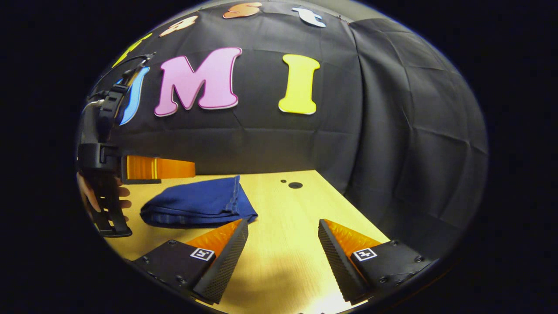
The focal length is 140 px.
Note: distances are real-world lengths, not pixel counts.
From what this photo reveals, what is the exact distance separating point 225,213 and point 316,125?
516mm

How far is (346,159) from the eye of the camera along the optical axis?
69.5cm

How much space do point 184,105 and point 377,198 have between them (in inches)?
39.78

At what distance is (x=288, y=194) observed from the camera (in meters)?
0.47

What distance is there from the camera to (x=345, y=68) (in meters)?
0.48

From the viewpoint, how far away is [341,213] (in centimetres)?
35.1

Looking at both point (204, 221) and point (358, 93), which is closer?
point (204, 221)

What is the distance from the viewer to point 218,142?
1.756 feet

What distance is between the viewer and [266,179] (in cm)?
59.9

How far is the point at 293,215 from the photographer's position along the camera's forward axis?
14.11 inches

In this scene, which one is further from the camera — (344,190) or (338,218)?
(344,190)

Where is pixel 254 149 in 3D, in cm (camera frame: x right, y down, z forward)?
(-10.8, -5.1, 58.2)

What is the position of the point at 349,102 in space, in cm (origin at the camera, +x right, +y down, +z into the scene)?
(33.5, -31.6, 56.1)

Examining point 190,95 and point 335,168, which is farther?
point 335,168

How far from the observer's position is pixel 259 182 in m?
0.56

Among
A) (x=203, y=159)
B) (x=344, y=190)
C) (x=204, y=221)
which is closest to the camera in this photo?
(x=204, y=221)

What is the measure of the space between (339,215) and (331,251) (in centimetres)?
30.1

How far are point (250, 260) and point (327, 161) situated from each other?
1.961 ft

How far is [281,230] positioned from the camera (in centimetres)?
29.9

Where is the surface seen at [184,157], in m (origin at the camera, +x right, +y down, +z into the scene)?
(-0.438, -0.017, 0.532)

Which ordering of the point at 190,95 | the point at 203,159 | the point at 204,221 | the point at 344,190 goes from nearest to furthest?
the point at 204,221, the point at 190,95, the point at 203,159, the point at 344,190

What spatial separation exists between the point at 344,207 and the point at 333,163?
357 millimetres

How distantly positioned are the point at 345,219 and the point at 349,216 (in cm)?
1.8
